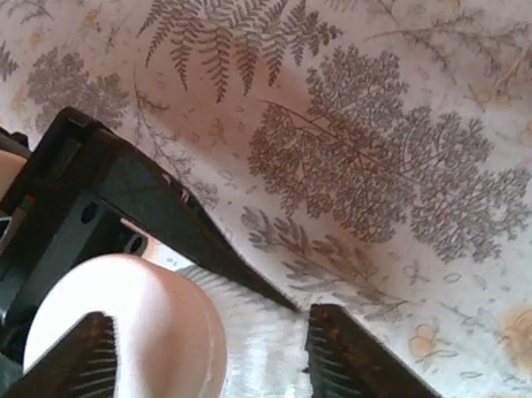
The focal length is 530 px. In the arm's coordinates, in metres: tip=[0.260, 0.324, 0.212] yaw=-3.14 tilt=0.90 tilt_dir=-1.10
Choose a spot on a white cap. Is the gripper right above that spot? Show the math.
White cap: pixel (170, 339)
Spot straight below the gripper: (408, 322)
Gap right in the picture ≈ -0.009 m
Gap up in the picture ≈ -0.001 m
Picture right, in the arm's axes = (cos(yaw), sin(yaw)) = (cos(-3.14), sin(-3.14)) = (-1.000, -0.002)
Picture up, in the arm's axes = (-sin(yaw), cos(yaw)) = (0.002, -1.000)
Move = gap right × picture right + gap up × picture up = -0.009 × (-1.000, -0.002) + (-0.001) × (0.002, -1.000) = (0.009, 0.001) m
Goal = tip + move = (0.260, 0.324) + (0.009, 0.001) = (0.269, 0.325) m
Length of the move = √(0.009² + 0.001²) = 0.009 m
Lined up (within 0.02 m)? 0.009 < 0.02, so yes
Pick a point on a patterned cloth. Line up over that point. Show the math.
Patterned cloth: pixel (397, 128)
Spot straight below the gripper: (408, 322)
Gap right in the picture ≈ 0.008 m (as if seen from straight overhead; perspective puts the point's pixel left of the landing spot)
Gap up in the picture ≈ 0.102 m
Picture right, in the arm's axes = (cos(yaw), sin(yaw)) = (cos(-3.14), sin(-3.14)) = (-1.000, -0.002)
Picture up, in the arm's axes = (-sin(yaw), cos(yaw)) = (0.002, -1.000)
Move = gap right × picture right + gap up × picture up = 0.008 × (-1.000, -0.002) + 0.102 × (0.002, -1.000) = (-0.008, -0.102) m
Goal = tip + move = (0.260, 0.324) + (-0.008, -0.102) = (0.252, 0.222) m
Length of the move = √((-0.008)² + (-0.102)²) = 0.102 m
Lined up to begin with (within 0.02 m)? 0.102 ≥ 0.02, so no
